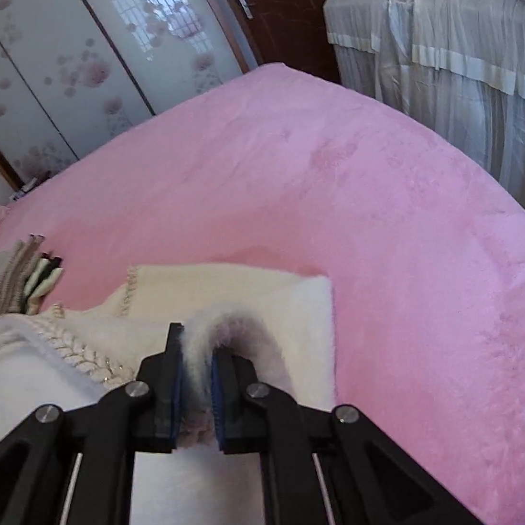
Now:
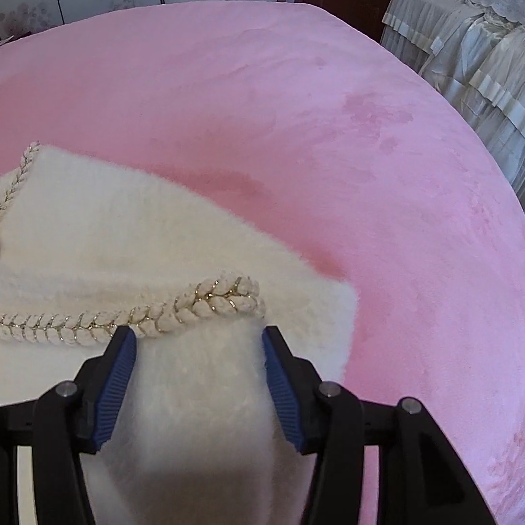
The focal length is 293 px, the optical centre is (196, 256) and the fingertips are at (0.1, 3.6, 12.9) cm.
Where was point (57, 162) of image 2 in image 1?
[152, 273]
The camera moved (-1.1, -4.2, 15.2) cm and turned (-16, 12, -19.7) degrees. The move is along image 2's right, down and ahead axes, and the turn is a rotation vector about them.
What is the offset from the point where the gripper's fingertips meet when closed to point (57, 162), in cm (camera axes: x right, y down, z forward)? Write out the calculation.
Same point in image 1: (152, 273)
Lens distortion: too large to triangulate
Estimated depth ≈ 21.2 cm
Right of the camera ≈ -11.4 cm
Down from the camera ≈ -7.7 cm
Offset = (right, down, depth) - fingertips = (-11.4, -7.7, 21.2) - (0.1, 3.6, 12.9) = (-11.5, -11.3, 8.3) cm
Would closing now pinch that exact spot? no
